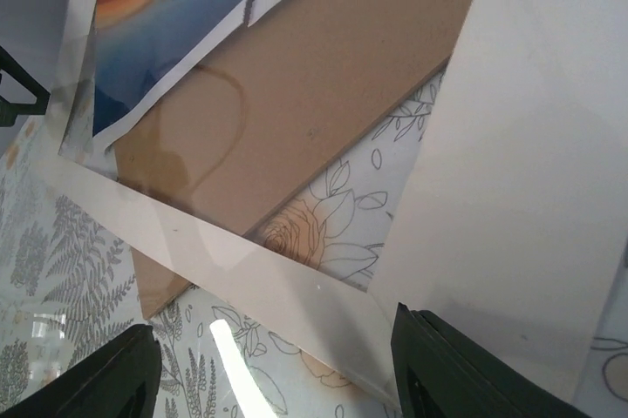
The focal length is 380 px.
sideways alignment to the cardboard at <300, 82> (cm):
0.9 right
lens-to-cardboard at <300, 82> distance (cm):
15.1
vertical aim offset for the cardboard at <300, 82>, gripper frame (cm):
5.4 up
